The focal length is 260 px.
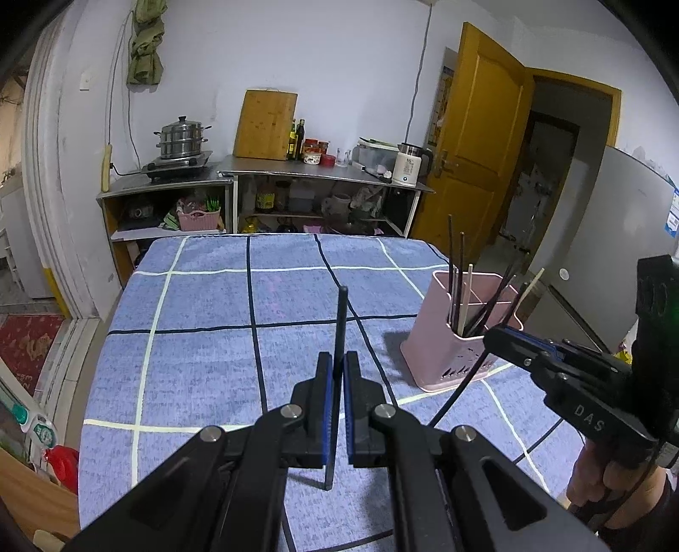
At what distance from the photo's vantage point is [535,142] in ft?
7.43

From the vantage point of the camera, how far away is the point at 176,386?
265mm

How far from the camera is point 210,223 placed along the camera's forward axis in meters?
1.13

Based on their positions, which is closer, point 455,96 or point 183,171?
point 183,171

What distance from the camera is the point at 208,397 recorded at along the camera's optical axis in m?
0.27

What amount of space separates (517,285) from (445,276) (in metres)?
2.61

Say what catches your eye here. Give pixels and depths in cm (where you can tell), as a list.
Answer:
- blue checked cloth [211,361]: 30.9 cm
- black chopstick [338,339]

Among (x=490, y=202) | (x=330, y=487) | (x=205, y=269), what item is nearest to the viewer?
(x=330, y=487)

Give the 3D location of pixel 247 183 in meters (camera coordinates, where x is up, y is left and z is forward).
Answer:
(0.623, 0.508, 1.346)

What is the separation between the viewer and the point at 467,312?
1.038ft

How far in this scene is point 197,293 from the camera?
15.91 inches

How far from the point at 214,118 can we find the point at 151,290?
1.34 m

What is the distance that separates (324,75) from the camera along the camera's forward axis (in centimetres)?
117.8

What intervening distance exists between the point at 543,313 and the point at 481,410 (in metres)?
1.04

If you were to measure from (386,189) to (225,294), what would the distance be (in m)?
1.56

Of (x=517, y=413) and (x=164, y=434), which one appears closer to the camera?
(x=164, y=434)

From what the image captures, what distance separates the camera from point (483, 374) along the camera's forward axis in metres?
0.36

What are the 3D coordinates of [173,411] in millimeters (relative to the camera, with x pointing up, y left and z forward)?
(-140, 191, 240)
